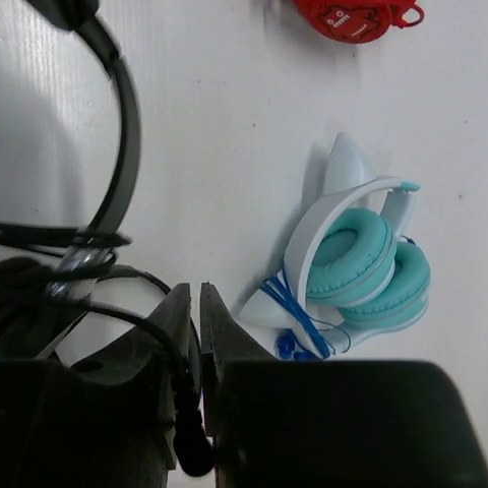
(1) Camera's view: is leftward or rightward the way to push the headphones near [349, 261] so it ends up touching the black headset?
[1] rightward
[2] leftward
Solution: 2
(2) To get closer to the headphones, which way should the gripper slide sideways in the camera's view, left or right?
[1] right
[2] left
Solution: 1
(3) Moving the black headset and the headphones only sideways so that one eclipses the other as seen from the camera, which does the eclipsing, the headphones or the black headset?
[1] the black headset
[2] the headphones
Solution: 1
(4) Compared with the left side of the image, does the right side show less or more of the black headset?
[1] less
[2] more
Solution: 1
